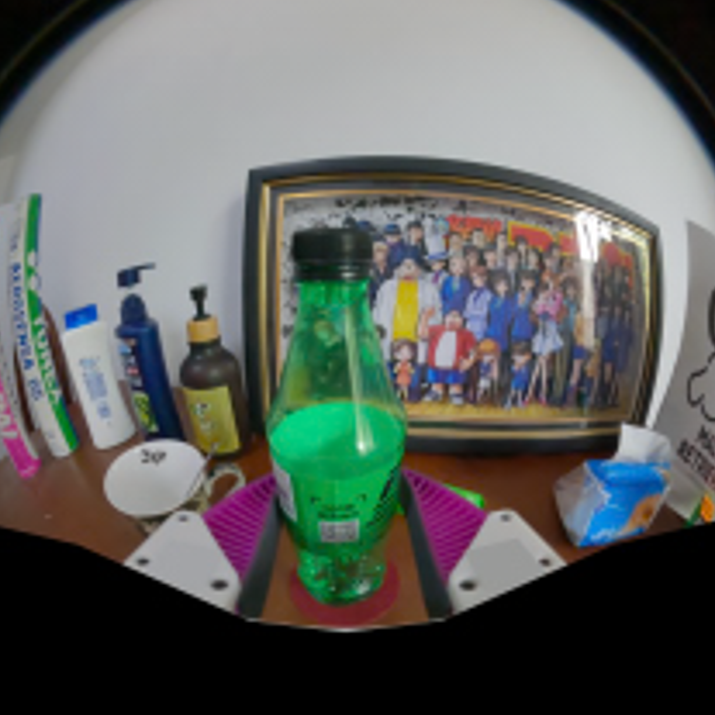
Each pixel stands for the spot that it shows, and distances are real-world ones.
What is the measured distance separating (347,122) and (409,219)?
0.185 m

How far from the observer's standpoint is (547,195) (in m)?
0.269

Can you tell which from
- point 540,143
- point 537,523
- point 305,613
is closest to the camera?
point 305,613

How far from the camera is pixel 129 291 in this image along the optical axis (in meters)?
0.283

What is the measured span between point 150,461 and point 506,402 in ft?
1.292

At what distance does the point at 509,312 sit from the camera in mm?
321

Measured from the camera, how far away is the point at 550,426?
0.333 metres

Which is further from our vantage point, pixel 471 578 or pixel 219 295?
pixel 219 295

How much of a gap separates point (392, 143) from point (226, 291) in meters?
0.335

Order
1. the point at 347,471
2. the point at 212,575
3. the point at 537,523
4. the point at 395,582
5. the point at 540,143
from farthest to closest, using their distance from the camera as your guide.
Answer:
the point at 540,143 > the point at 537,523 > the point at 395,582 > the point at 347,471 > the point at 212,575

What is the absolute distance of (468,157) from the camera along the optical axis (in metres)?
0.328

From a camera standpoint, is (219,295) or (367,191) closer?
(367,191)

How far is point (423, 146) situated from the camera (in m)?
0.333

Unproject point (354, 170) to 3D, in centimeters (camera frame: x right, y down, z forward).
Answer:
(-0.2, -21.3, 29.8)

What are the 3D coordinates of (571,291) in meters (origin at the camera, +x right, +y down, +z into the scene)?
(0.271, -0.082, 0.303)

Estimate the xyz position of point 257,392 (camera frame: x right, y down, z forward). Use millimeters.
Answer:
(-127, 44, 369)

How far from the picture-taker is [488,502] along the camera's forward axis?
277 mm

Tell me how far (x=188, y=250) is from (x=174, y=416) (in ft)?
0.888

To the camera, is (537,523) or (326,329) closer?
(326,329)

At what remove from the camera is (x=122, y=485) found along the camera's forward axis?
17.1cm

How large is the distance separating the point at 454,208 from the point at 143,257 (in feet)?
1.722

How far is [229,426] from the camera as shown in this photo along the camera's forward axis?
32.4cm

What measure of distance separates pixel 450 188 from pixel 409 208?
57 mm
